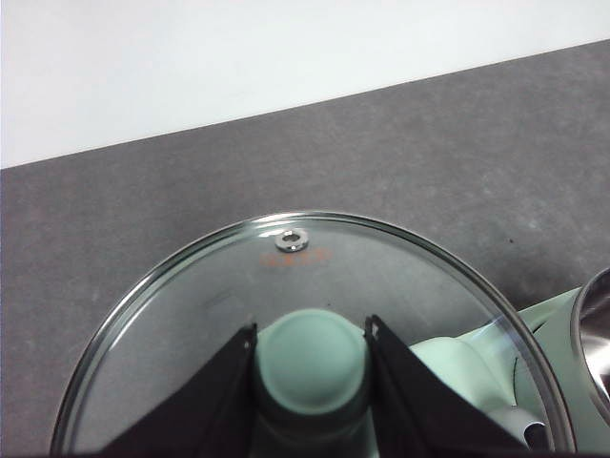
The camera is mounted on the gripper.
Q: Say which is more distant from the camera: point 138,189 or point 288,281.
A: Point 138,189 is deeper.
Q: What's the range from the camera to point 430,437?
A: 7.0 centimetres.
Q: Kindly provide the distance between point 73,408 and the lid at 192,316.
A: That's roughly 4.4 centimetres.
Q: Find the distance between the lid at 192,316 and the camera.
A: Close to 15.3 centimetres.
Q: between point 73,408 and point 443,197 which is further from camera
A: Point 443,197 is the more distant one.
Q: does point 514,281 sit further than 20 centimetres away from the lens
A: yes
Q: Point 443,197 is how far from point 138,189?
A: 35.3 centimetres or so.
